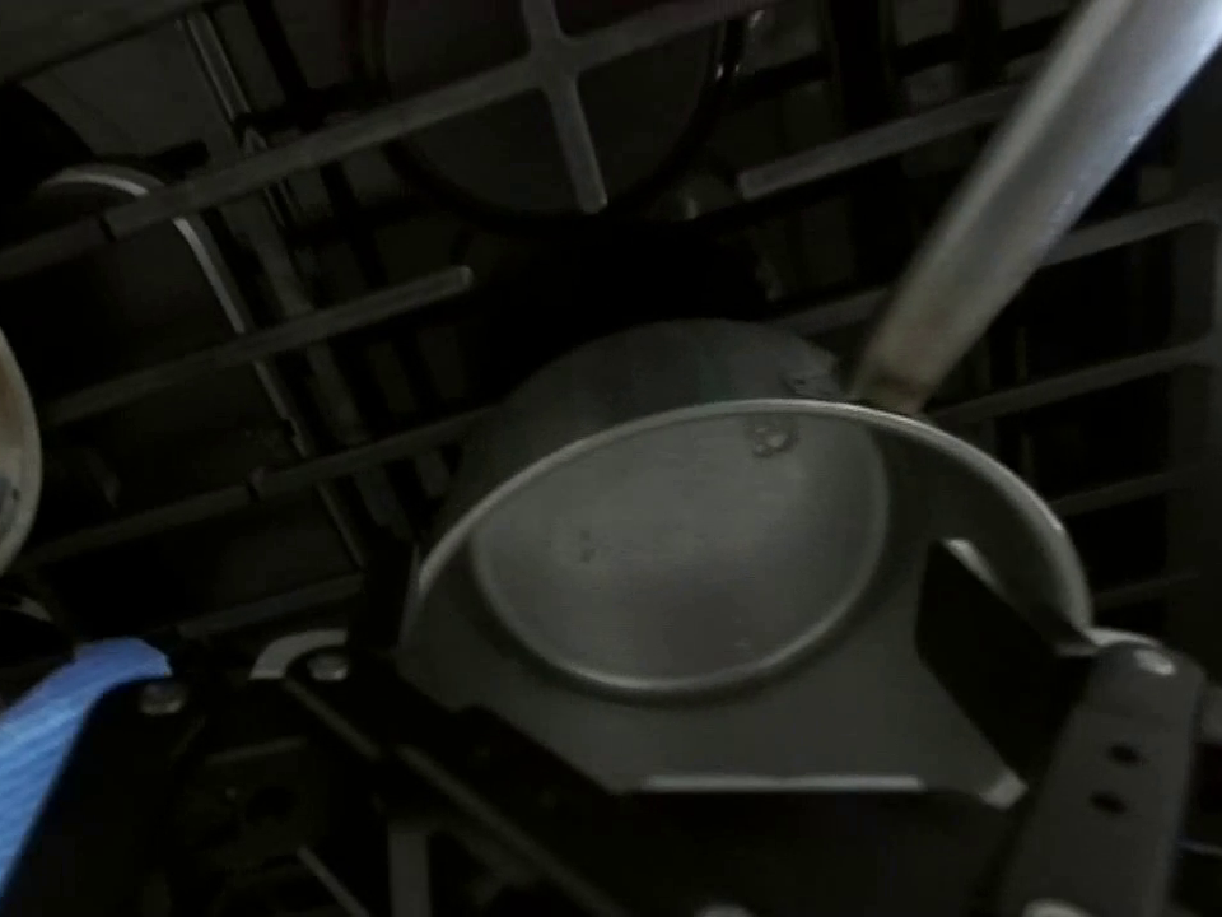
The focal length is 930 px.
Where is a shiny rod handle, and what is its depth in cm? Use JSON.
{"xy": [1132, 49], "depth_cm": 17.2}
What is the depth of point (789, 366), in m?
0.23
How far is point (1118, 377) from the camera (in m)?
0.31
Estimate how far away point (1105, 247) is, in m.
0.29
